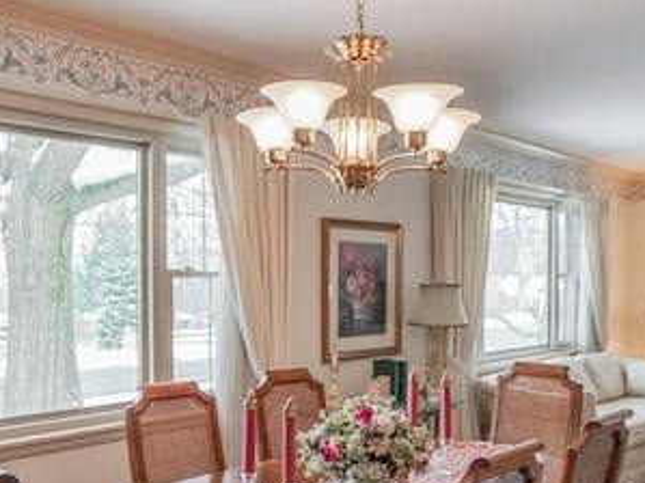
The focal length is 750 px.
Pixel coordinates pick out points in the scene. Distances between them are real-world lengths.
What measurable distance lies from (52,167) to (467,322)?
9.35 feet

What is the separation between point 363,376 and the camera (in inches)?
183

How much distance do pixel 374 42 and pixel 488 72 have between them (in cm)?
187

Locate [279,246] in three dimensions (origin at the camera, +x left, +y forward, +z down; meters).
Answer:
(0.23, 3.86, 0.03)

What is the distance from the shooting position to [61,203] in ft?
10.8

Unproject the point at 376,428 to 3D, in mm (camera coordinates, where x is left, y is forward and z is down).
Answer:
(-150, 2094, 529)

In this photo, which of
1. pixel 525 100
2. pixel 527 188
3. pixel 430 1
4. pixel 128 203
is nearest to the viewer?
pixel 430 1

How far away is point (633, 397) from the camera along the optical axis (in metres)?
6.15

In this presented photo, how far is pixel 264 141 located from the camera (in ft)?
7.77

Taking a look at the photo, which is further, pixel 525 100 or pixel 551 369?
pixel 525 100

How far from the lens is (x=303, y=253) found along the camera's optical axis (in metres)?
4.26

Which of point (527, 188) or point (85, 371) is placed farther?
point (527, 188)

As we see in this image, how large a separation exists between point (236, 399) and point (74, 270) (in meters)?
1.02

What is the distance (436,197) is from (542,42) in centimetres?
185

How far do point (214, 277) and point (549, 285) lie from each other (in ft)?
12.7

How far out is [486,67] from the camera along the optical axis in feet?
12.8

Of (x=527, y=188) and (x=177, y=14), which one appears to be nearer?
(x=177, y=14)

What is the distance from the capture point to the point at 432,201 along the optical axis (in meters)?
5.26

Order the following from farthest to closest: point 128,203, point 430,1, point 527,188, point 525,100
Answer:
point 527,188 → point 525,100 → point 128,203 → point 430,1

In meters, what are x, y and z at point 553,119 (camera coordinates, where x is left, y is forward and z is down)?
(-1.54, 5.18, -0.81)

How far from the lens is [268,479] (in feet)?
8.36

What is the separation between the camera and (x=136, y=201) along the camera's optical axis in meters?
3.56

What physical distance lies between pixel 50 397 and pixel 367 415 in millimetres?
1756
